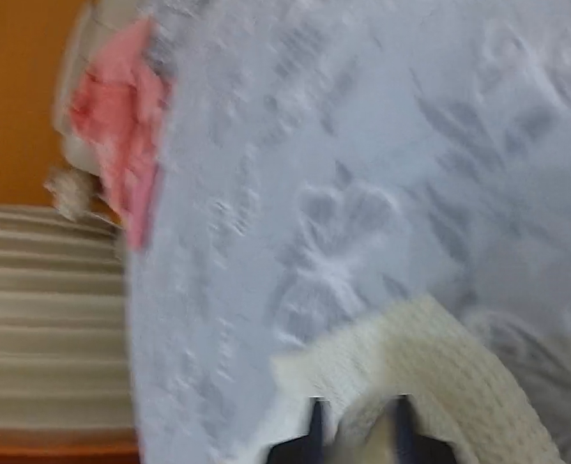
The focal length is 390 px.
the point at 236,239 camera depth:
38cm
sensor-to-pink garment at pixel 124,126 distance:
123cm
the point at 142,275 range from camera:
93cm
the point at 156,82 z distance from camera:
114cm
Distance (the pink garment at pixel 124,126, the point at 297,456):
134cm
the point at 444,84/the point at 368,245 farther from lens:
the point at 368,245
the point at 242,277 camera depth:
35cm
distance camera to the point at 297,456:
9cm
